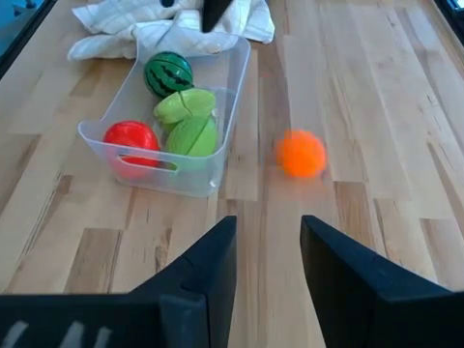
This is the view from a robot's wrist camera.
Input: how wide is the orange toy fruit seen at column 301, row 151, more than 4 cm? Write 1 for yes and 0 for no.
Output: 1
Input: How much distance separates the camera from the orange toy fruit seen at column 301, row 151 (centimeters)? No need to be exact.
Output: 34 cm
Input: I want to know how far the round green fruit seen at column 167, row 72 is from the camera. In centimeters, please. No need to be exact.
Output: 38 cm
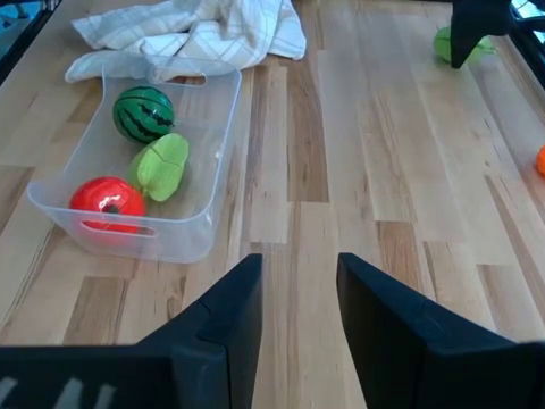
Input: how wide is the striped round green fruit seen at column 143, row 114, more than 8.8 cm? Write 1 for yes and 0 for no.
Output: 0
Input: How much distance separates the camera from the red fruit seen at column 106, row 194 (centimeters)? No need to be exact.
Output: 30 cm
Input: I want to know how far the striped round green fruit seen at column 143, row 114 is from the camera. In centimeters, please. No need to be exact.
Output: 36 cm
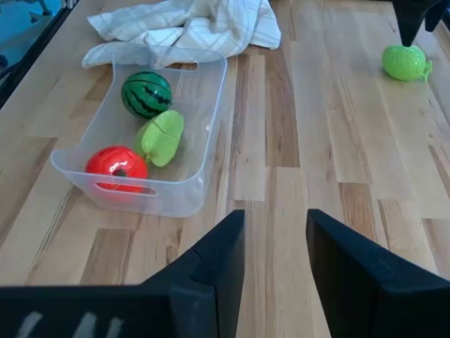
Input: How much distance separates the camera from the red fruit seen at column 115, row 161 (centimeters)? No need to be exact.
Output: 30 cm
Input: I want to know how far the striped round green fruit seen at column 407, row 66 is from the camera. In centimeters, please. No need to be exact.
Output: 46 cm
